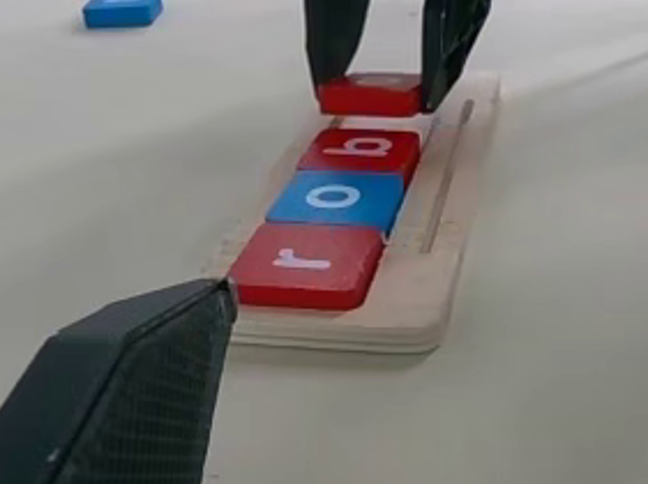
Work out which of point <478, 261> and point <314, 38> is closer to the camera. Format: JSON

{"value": "point <478, 261>"}

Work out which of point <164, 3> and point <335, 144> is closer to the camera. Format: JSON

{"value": "point <335, 144>"}

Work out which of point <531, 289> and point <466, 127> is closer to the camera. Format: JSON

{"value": "point <531, 289>"}

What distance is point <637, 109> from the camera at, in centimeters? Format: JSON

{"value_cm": 30.0}

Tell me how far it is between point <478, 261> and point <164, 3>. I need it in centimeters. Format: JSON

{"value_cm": 29.4}

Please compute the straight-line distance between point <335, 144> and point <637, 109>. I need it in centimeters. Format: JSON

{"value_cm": 11.0}

